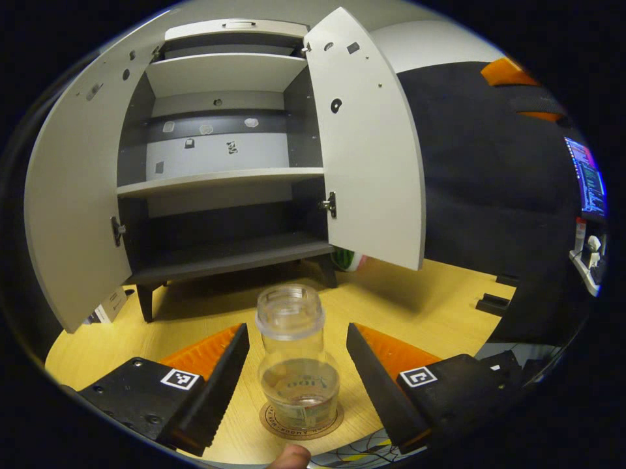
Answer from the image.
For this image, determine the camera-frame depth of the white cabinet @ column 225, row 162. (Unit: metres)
Somewhere near 0.584 metres.
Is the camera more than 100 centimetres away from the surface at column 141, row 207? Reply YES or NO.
NO.
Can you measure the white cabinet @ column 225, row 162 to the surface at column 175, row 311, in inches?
It comes to 20.5 inches.
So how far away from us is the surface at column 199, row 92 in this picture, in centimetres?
48.6 centimetres or so.
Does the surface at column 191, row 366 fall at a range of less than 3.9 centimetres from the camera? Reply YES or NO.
NO.
